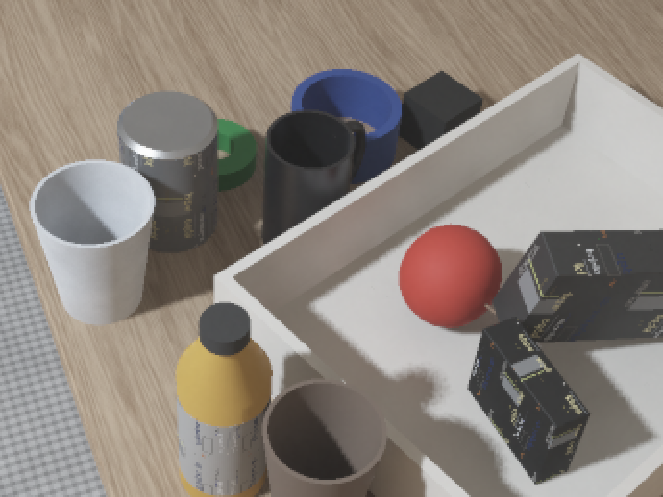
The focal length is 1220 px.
The cup at pixel [321, 448] — depth? Tell me briefly.
=> About 0.800 metres from the camera.
Where along the depth axis is the cube at pixel [437, 110], counting from the camera? Tell me briefly.
=> That's 1.025 metres.
How far is the box at pixel [631, 283] from me, looking through this camera? Tell me briefly.
=> 0.835 metres from the camera.
2 metres — is the can at pixel [173, 165] closer than that to the camera?
=> yep
Quick check: how far is the box at pixel [631, 283] from the can at pixel [173, 165]? Tell me briefly.
=> roughly 0.334 metres
Tell me the distance from the camera to the spot at pixel [258, 434]. Tell me briefly.
=> About 0.769 metres.
How far is the spot at pixel [481, 398] from me, looking through this camera? Tell me briefly.
=> 0.873 metres, roughly.
